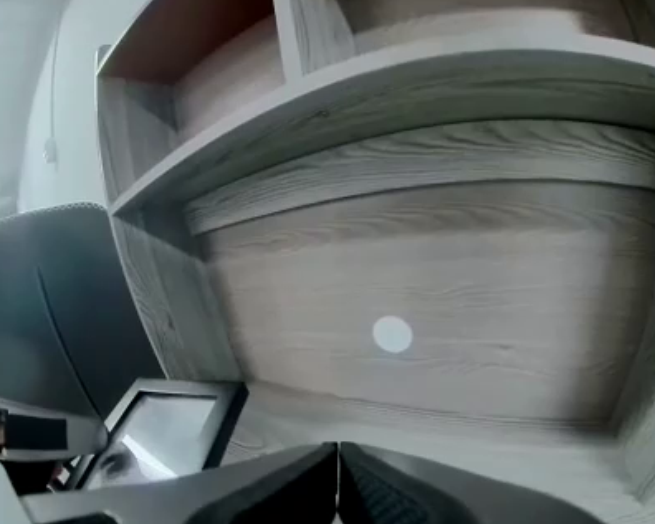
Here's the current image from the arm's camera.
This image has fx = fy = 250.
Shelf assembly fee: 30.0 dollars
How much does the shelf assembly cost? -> 30.0 dollars
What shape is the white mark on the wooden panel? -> A round circle
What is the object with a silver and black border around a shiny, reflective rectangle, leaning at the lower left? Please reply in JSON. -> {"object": "picture frame"}
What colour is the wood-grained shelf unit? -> The shelf unit is a pale greyish colour.
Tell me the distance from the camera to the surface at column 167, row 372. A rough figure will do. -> Roughly 32 cm from the viewpoint.
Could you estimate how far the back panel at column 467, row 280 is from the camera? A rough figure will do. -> Looks like 24 cm.
